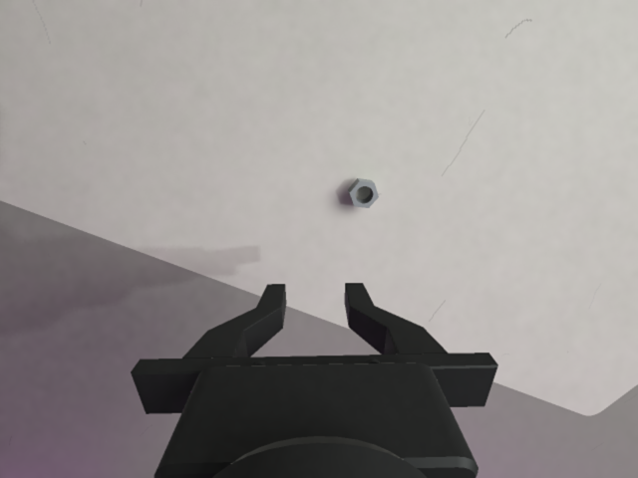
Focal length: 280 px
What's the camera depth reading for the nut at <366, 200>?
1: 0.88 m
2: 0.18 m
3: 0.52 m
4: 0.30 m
2

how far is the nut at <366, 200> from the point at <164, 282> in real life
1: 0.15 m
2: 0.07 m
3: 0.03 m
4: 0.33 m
1

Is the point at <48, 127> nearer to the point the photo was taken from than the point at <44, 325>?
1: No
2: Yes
2

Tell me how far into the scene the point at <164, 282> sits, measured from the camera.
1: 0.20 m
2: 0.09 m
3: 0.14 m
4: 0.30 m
1

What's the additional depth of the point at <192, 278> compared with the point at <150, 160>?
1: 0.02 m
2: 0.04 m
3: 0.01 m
2

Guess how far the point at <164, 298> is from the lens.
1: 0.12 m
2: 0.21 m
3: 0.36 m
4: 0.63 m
2

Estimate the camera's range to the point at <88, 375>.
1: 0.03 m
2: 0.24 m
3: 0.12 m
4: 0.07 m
2

